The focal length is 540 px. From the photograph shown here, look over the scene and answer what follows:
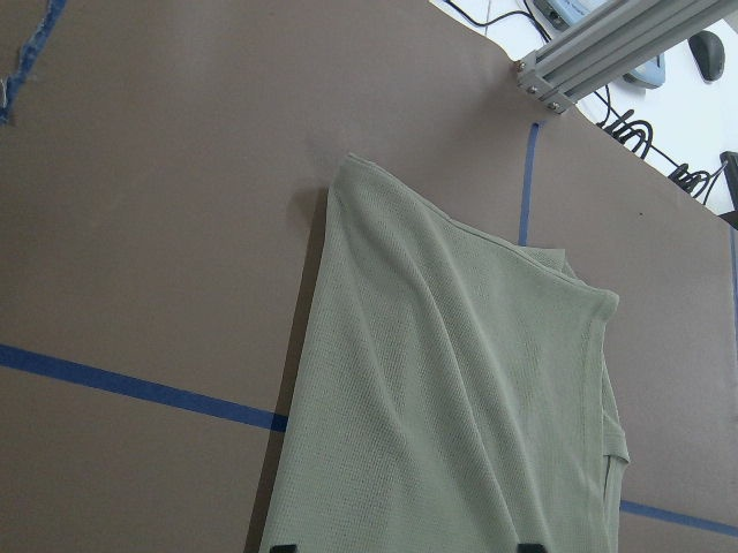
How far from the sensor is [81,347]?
283 mm

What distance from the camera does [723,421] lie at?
623 mm

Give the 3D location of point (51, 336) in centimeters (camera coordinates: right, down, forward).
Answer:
(-16.4, 3.0, 27.6)

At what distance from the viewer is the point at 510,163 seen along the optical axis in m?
0.514

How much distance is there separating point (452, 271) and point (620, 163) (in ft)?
1.060

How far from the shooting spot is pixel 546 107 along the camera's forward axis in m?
0.563

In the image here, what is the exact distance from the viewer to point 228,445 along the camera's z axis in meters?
0.313

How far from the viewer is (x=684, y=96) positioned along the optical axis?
3.266 ft

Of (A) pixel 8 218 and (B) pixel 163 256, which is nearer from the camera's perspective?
(A) pixel 8 218

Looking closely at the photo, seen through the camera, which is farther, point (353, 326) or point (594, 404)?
point (594, 404)

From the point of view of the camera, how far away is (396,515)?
360mm

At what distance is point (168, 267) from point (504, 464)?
29.0 centimetres

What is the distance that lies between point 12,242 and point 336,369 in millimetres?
199

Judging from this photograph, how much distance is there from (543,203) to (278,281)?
30.0 centimetres

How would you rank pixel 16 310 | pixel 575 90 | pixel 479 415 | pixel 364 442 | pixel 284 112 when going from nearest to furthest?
pixel 16 310
pixel 364 442
pixel 284 112
pixel 479 415
pixel 575 90

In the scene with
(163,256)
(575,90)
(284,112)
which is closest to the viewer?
(163,256)

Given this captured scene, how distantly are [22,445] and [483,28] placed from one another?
0.696 metres

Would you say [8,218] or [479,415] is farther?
[479,415]

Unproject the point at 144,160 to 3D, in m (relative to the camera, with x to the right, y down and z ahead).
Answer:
(-0.136, -0.072, 0.324)

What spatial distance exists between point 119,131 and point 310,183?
0.416 ft

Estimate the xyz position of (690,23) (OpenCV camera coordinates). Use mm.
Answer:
(265, -212, 440)

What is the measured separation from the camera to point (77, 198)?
29.9cm

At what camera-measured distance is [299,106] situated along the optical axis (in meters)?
0.395
